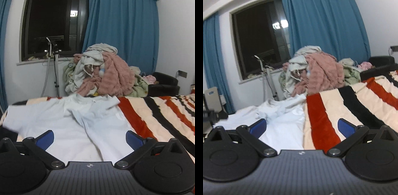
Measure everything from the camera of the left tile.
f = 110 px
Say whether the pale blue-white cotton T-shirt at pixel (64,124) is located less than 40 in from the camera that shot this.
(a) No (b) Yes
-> (b) Yes
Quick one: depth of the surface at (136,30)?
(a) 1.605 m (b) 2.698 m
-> (a) 1.605 m
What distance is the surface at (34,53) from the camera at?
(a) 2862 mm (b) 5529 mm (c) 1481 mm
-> (c) 1481 mm
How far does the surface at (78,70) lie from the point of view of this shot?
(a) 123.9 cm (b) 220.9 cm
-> (a) 123.9 cm
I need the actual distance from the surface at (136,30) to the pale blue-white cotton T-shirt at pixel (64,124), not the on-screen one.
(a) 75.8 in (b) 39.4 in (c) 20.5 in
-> (a) 75.8 in
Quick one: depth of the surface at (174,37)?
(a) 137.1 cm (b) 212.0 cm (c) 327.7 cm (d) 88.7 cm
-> (a) 137.1 cm
